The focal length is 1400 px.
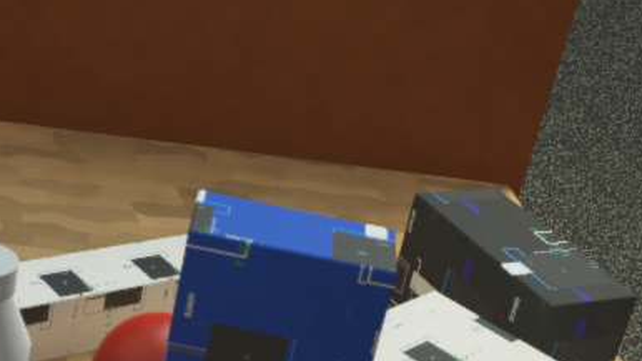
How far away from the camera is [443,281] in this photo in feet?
2.781

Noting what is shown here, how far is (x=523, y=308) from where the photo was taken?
78.6cm

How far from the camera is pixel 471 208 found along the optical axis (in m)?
0.864

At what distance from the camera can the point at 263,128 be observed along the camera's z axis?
3.494ft

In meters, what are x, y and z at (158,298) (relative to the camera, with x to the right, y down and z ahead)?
(-0.092, 0.067, 0.788)

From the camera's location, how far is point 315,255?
1.787 feet

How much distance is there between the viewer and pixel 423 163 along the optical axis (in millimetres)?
1101

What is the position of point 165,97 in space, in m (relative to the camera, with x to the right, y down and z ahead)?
(-0.115, -0.061, 1.040)

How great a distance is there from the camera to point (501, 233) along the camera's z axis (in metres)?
0.840

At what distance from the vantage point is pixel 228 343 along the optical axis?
561 mm

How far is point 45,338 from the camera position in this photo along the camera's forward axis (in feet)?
2.451
